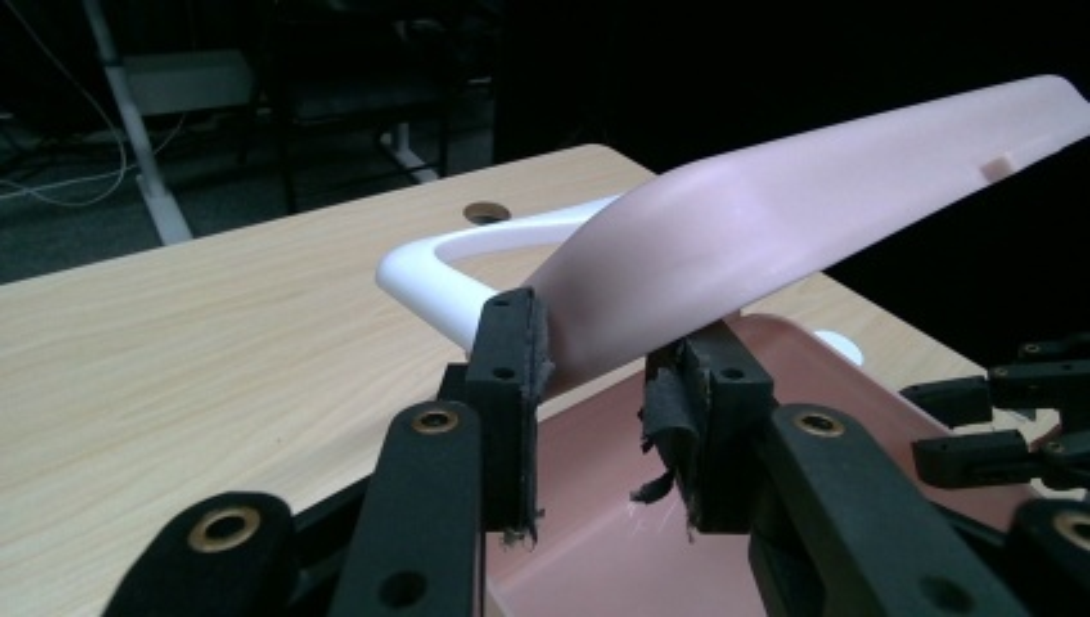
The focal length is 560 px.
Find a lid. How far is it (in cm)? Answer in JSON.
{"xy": [795, 194], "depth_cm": 9.3}
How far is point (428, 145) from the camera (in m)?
2.028
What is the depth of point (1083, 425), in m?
0.246
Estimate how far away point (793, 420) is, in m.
0.072
